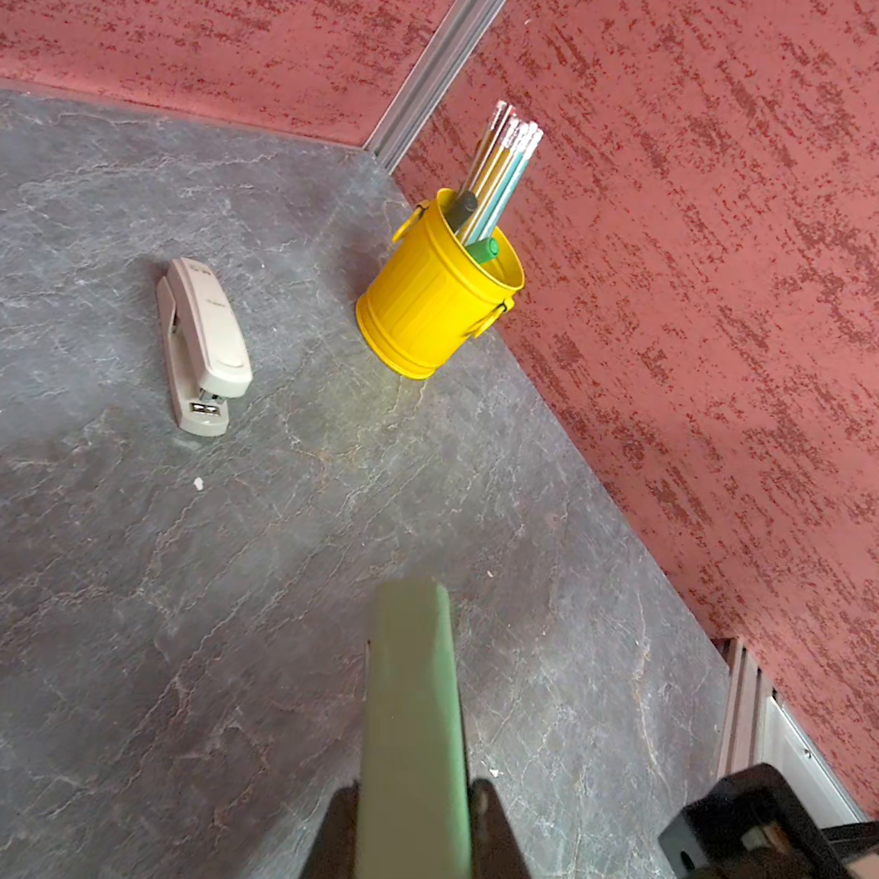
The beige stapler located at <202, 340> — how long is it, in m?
0.105 meters

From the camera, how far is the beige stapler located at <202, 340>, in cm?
31.2 centimeters

